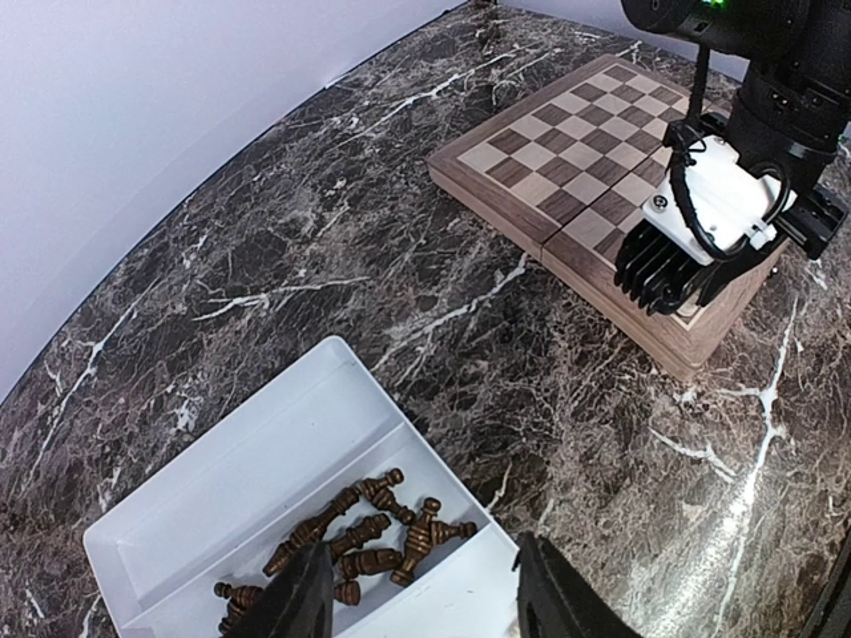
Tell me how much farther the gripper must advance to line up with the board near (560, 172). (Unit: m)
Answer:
0.318 metres.
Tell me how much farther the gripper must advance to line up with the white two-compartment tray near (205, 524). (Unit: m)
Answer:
0.140 metres.
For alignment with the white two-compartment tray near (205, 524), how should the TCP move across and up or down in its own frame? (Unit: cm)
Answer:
15.6 centimetres left; 16.6 centimetres down.
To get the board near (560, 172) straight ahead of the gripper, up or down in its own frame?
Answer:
Up.
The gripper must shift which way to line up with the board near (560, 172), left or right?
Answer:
Right.
